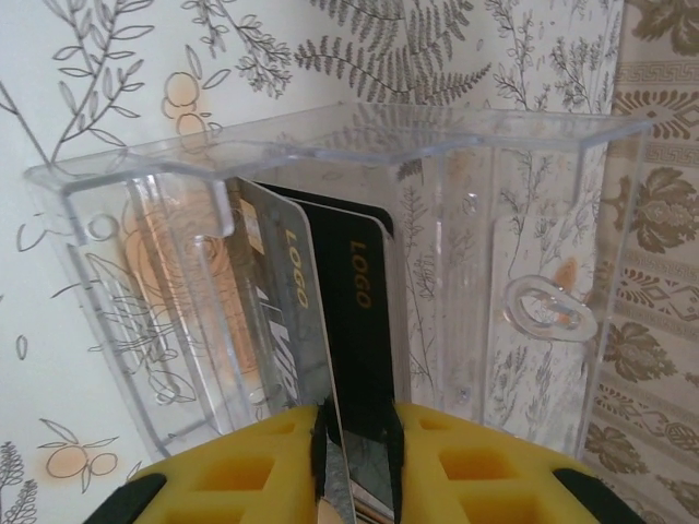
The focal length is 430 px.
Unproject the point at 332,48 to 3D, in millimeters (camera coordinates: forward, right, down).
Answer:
(143, -7, -72)

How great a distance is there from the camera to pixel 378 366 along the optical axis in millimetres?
87

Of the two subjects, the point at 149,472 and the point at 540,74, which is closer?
the point at 149,472

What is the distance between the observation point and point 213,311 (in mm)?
146

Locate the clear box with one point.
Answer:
(524, 218)

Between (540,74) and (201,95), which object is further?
(540,74)

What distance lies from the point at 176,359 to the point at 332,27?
12.3 cm

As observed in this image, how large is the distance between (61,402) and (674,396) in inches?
17.70

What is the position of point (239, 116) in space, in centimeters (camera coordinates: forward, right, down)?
(13.2, -3.5, -4.5)

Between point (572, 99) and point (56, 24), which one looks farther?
point (572, 99)

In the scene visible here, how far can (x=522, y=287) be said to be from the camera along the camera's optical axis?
27.3cm

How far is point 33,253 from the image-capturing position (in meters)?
0.110

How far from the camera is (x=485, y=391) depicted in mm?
287

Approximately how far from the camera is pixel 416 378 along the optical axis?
23.3cm

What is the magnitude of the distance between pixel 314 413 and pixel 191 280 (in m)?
0.074

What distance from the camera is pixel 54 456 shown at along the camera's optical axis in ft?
0.425

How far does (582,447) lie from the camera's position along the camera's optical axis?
1.602ft

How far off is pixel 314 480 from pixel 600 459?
0.522 metres
